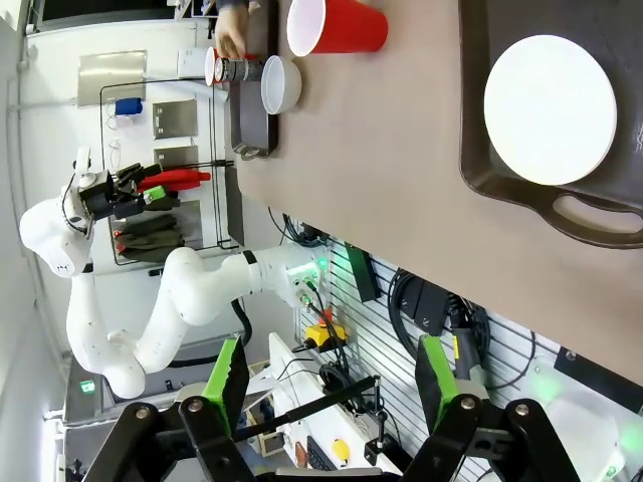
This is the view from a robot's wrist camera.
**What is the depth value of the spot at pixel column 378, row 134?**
~477 millimetres

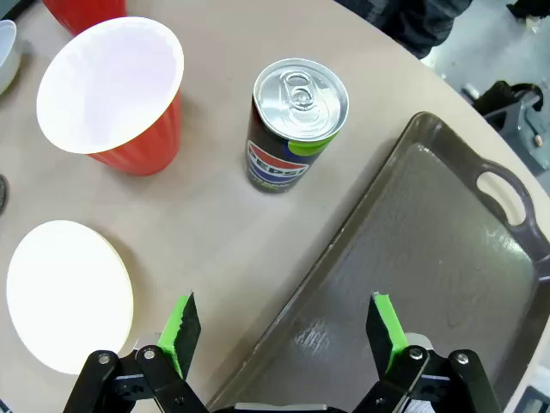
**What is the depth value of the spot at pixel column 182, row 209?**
~250 millimetres

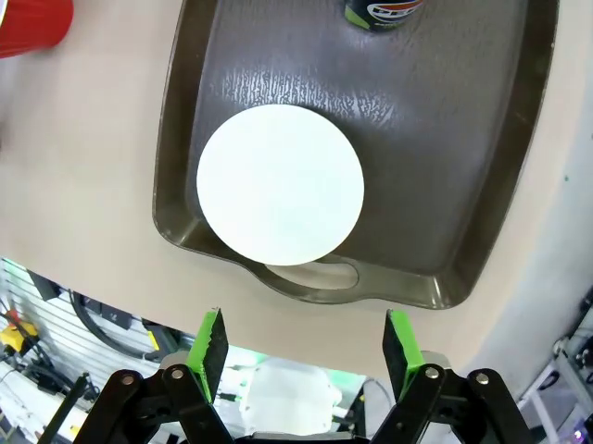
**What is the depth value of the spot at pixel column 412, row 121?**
~243 millimetres

